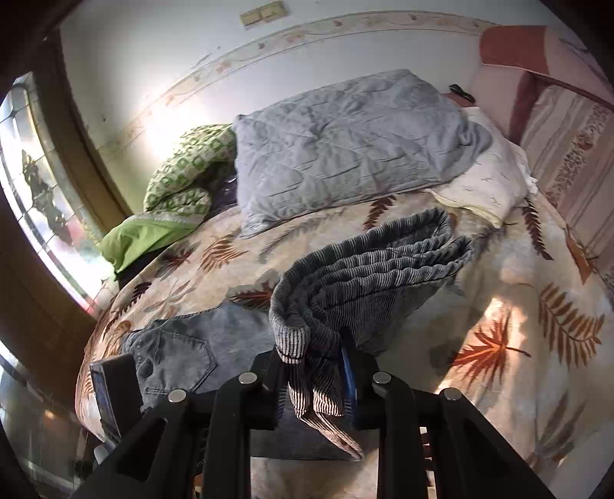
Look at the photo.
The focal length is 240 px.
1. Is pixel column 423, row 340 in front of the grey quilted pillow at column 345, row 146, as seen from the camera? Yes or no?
Yes
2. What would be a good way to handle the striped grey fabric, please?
Please grip it gently but securely through its layers and move it slowly so that it doesn't unfold or slip.
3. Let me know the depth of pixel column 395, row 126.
426 millimetres
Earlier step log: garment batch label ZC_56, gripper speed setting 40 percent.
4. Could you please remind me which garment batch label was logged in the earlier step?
The garment batch label logged was ZC_56.
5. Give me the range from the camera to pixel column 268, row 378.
80 millimetres
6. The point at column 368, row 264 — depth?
128 millimetres
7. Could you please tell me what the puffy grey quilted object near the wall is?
It looks like a pillow in a grey quilted cover.
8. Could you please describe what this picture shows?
A black gripper is held over a bed with a leaf-patterned cover, where there is a bunched striped grey fabric item, a grey garment with a pocket, a grey quilted pillow and other bedding, with a window on the left.
